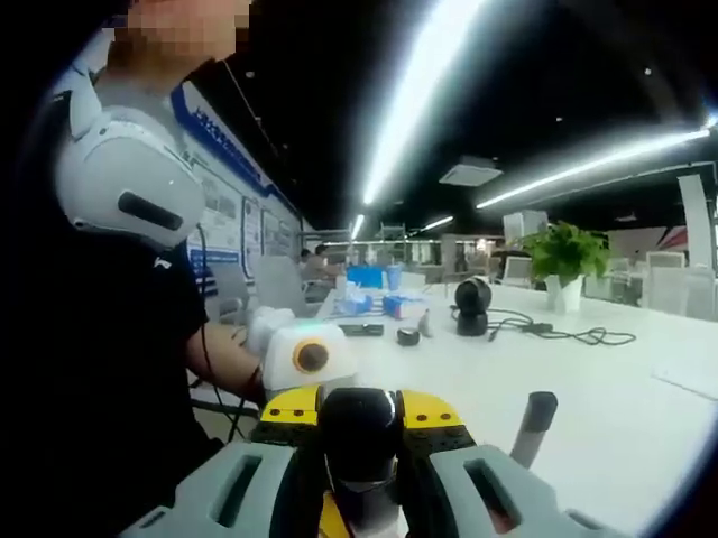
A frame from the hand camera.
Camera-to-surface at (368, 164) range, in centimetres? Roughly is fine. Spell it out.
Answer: Three hundred fifty-six centimetres.
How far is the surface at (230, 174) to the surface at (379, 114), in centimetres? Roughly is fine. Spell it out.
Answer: One hundred seventy-eight centimetres.
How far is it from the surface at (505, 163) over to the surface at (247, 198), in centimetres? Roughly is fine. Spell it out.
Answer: Three hundred eighty-eight centimetres.
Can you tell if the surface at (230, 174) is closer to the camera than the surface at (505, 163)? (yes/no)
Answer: Yes.
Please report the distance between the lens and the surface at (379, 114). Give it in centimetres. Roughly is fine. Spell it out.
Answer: Two hundred twenty-five centimetres.
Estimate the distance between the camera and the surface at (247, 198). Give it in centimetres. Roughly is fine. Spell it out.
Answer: Two hundred sixty centimetres.
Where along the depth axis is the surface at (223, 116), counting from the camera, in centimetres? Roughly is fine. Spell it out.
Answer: One hundred fifty-seven centimetres.
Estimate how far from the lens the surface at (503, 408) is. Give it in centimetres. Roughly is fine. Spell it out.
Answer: Twenty-three centimetres.
